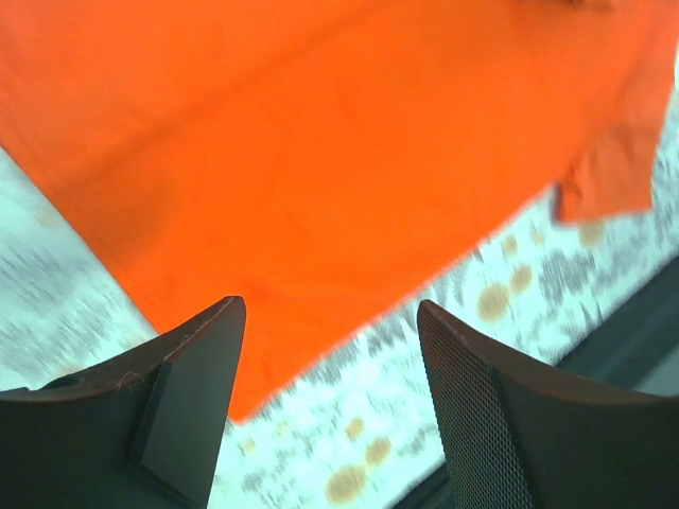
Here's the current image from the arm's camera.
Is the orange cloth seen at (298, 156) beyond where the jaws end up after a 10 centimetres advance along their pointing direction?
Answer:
yes
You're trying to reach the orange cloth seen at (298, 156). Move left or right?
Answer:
left
